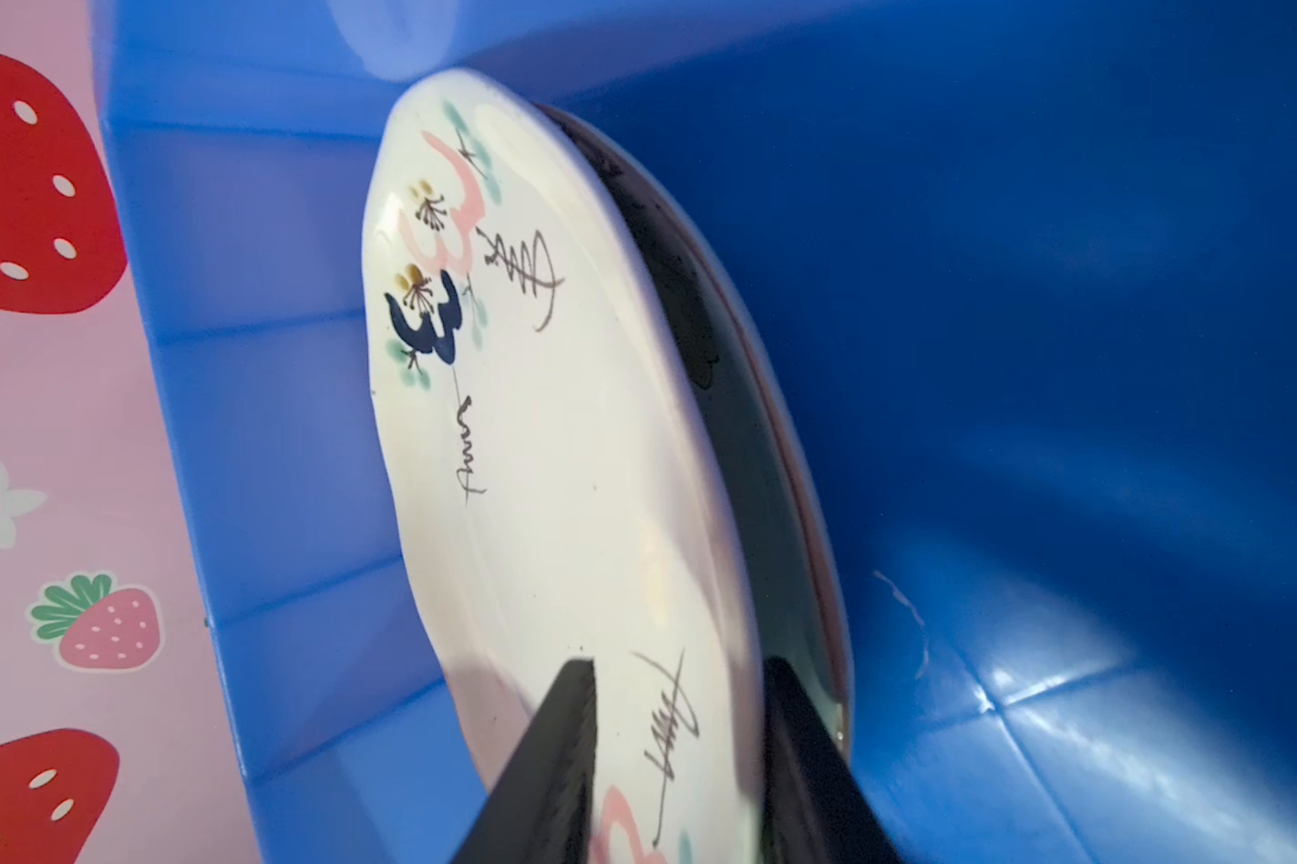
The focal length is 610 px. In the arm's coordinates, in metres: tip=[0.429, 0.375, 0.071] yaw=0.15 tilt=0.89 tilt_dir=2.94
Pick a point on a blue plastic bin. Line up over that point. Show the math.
Blue plastic bin: at (1088, 108)
Where the gripper would land: (688, 684)
Gap right in the picture: about 0.036 m
Gap up in the picture: about 0.080 m
Picture right, in the arm's axes = (cos(yaw), sin(yaw)) = (cos(0.15), sin(0.15)) = (0.989, 0.149)
Picture up, in the arm's axes = (-sin(yaw), cos(yaw)) = (-0.149, 0.989)
Move = gap right * picture right + gap up * picture up = 0.036 * (0.989, 0.149) + 0.080 * (-0.149, 0.989) = (0.024, 0.084) m
New position = tip + move = (0.429, 0.375) + (0.024, 0.084) = (0.453, 0.459) m
Length of the move = sqrt(0.024^2 + 0.084^2) = 0.087 m
Already lined up (within 0.02 m)? 0.087 >= 0.02, so no
